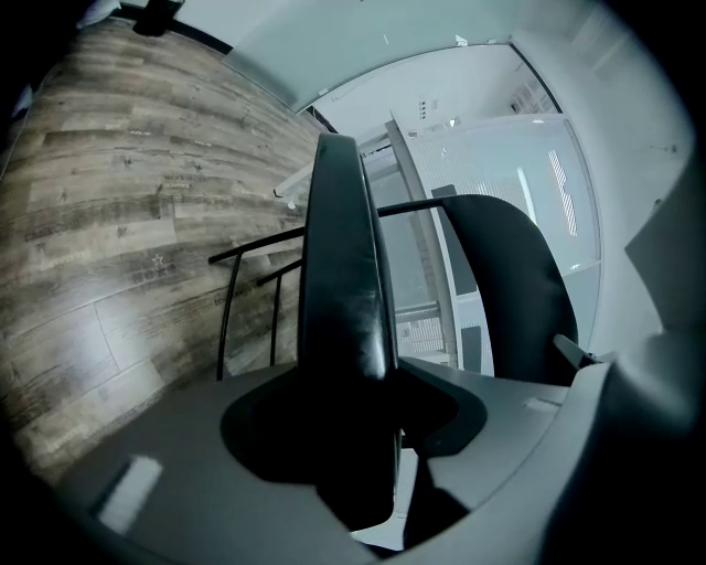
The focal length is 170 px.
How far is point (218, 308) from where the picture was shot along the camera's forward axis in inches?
19.84

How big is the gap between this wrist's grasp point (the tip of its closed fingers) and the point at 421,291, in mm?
1269

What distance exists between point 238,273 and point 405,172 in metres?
0.805

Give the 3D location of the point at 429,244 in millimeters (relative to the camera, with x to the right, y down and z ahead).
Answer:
(323, -158, 638)

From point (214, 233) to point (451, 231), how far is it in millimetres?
1366

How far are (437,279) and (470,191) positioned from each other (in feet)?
2.734

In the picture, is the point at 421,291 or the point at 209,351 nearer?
the point at 209,351

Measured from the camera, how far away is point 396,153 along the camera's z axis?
0.590 meters

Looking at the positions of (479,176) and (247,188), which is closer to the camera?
(247,188)

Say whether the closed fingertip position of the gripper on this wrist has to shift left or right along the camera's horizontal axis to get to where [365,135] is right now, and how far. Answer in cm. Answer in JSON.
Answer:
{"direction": "right", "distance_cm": 5.6}

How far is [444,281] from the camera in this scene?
0.654 metres

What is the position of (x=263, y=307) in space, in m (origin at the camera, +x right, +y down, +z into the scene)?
(-0.390, 0.109, 0.678)

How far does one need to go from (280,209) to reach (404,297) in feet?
3.649

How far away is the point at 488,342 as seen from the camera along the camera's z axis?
45.16 inches

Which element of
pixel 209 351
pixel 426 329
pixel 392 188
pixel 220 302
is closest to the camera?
pixel 209 351

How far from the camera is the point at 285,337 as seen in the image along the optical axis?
741 millimetres

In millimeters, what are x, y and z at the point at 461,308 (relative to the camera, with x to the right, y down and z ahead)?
(866, 203, 1157)

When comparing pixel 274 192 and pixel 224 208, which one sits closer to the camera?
pixel 224 208

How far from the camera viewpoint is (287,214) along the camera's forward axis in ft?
3.071

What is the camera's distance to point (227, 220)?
58.7cm

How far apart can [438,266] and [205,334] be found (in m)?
0.913

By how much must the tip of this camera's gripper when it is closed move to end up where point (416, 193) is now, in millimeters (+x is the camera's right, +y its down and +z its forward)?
(256, -416, 492)

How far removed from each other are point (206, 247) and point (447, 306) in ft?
3.321

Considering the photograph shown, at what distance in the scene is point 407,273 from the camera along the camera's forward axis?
126.0 cm

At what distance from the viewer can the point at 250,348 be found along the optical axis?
1.895 ft

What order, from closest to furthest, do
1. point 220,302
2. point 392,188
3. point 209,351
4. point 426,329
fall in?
point 209,351
point 220,302
point 392,188
point 426,329

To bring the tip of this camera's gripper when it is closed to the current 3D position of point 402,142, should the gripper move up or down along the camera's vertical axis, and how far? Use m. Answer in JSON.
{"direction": "up", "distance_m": 0.635}
